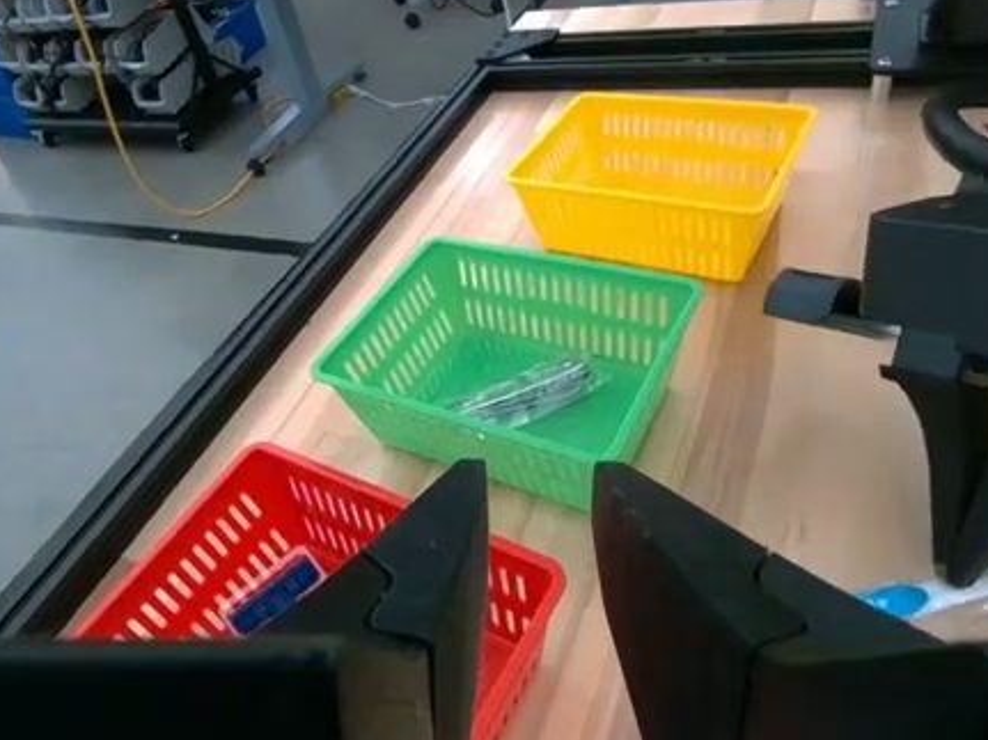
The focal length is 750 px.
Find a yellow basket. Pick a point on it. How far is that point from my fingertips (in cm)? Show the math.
Where the fingertips would meet: at (544, 500), depth ≈ 11.0 cm
Yellow basket: at (624, 156), depth ≈ 49.9 cm
Forward = object depth - fingertip depth = 49.9 - 11.0 = 38.9 cm
Right of the fingertips ≈ 9.0 cm
Down from the fingertips ≈ -16.3 cm
Straight-line distance = sqrt(forward^2 + right^2 + down^2) = sqrt(38.9^2 + 9.0^2 + (-16.3)^2) = 43.1 cm
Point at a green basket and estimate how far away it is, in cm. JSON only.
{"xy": [482, 310], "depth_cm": 41.1}
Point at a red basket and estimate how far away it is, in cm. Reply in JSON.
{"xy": [283, 502], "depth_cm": 32.1}
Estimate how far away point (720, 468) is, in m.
0.328
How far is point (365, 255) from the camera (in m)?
0.510
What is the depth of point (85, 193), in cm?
281.2
